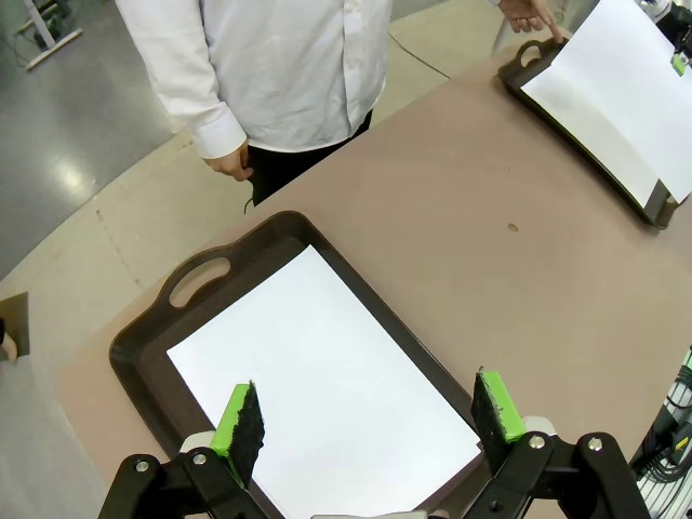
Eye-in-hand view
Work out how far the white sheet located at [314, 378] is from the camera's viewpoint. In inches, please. 16.0 in
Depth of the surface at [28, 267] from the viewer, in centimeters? 131.3 cm
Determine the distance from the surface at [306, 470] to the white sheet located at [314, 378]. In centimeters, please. 10.1 cm
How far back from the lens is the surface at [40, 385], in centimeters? 114.2 cm
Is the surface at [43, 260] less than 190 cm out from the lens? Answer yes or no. yes
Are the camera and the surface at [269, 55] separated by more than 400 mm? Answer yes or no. yes
